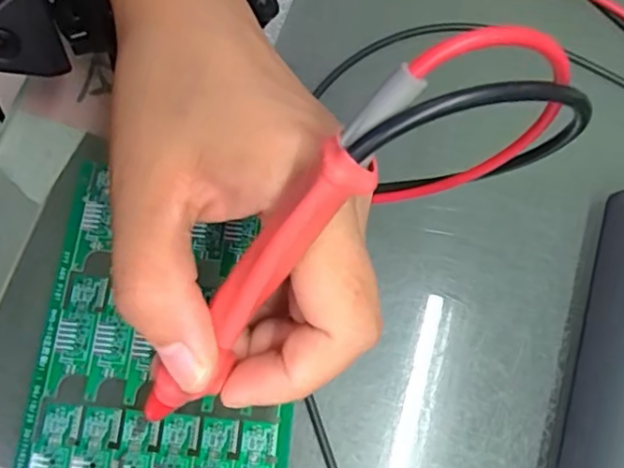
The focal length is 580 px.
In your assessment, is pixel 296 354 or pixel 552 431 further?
pixel 552 431

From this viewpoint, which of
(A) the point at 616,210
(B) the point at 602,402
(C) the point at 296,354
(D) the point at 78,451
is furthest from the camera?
(A) the point at 616,210

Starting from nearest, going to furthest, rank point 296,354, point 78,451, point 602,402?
point 296,354 → point 78,451 → point 602,402

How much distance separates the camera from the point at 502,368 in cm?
22.7

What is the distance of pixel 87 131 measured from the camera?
0.256 metres

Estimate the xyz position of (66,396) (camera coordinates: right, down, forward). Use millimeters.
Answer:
(-81, 54, 193)

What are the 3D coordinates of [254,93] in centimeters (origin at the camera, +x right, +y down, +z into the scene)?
(-1.5, -3.6, 15.0)

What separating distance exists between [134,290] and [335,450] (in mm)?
114

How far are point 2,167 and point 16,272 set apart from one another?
4.8 cm

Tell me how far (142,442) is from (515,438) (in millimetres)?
136

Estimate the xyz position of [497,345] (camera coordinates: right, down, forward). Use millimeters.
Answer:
(73, 44, 230)

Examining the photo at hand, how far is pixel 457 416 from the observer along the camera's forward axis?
0.221 metres

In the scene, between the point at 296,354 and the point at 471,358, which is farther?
the point at 471,358

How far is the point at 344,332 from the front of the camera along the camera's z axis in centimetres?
14.0

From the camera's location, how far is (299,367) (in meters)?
0.145

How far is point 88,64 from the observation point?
264 millimetres

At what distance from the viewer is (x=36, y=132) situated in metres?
0.254

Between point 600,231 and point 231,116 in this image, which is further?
point 600,231

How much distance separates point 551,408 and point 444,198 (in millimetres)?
92

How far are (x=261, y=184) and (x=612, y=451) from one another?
6.41 inches

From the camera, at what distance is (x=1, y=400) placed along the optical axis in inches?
8.70

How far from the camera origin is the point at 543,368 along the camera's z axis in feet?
0.748

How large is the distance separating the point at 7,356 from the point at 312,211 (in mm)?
166
